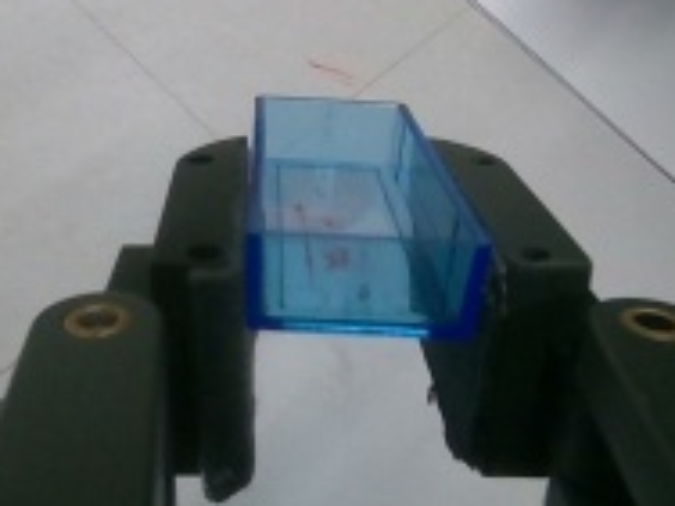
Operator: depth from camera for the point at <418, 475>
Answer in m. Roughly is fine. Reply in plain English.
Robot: That's 0.17 metres.
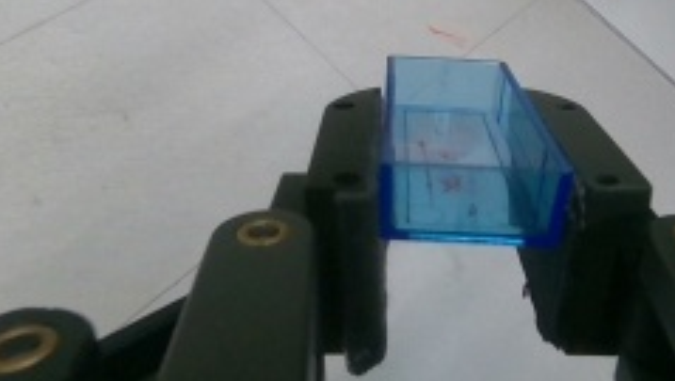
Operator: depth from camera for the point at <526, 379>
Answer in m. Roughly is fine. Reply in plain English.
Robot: That's 0.16 metres.
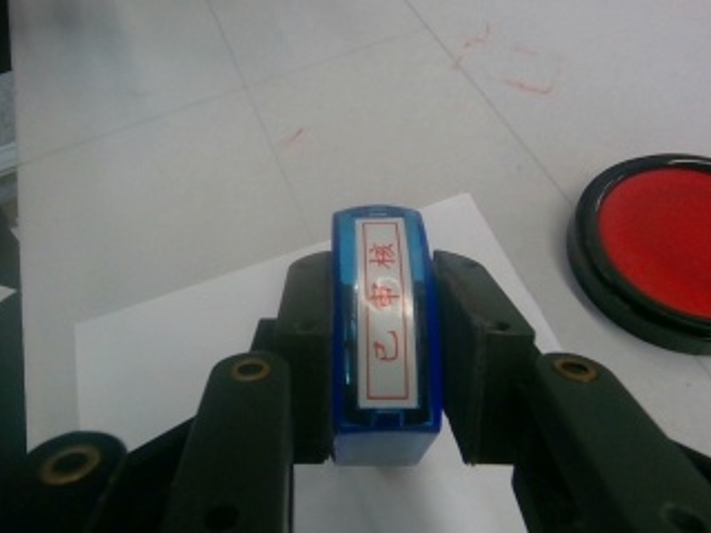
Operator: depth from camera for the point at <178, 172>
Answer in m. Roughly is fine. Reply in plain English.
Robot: That's 0.20 metres.
